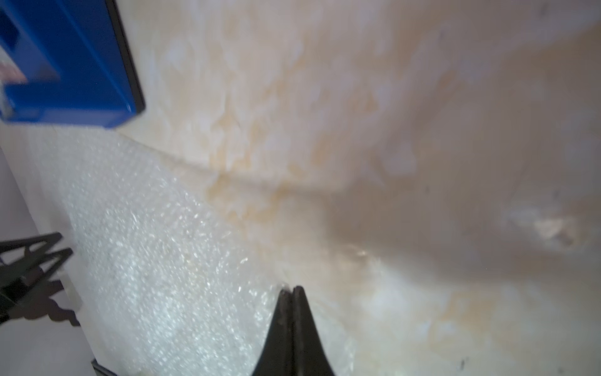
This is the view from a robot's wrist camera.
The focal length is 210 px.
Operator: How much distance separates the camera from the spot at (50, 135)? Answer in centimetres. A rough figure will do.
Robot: Roughly 31 cm.
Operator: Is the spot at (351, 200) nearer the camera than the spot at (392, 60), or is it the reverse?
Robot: The spot at (392, 60) is closer to the camera.
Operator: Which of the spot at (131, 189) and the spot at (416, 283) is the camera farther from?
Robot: That's the spot at (131, 189).
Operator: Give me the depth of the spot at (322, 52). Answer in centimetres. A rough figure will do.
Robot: Approximately 10 cm.
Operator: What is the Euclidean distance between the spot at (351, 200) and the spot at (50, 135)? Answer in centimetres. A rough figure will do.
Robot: I get 44 cm.
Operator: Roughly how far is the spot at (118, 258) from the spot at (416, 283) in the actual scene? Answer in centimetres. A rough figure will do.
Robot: It comes to 35 cm.
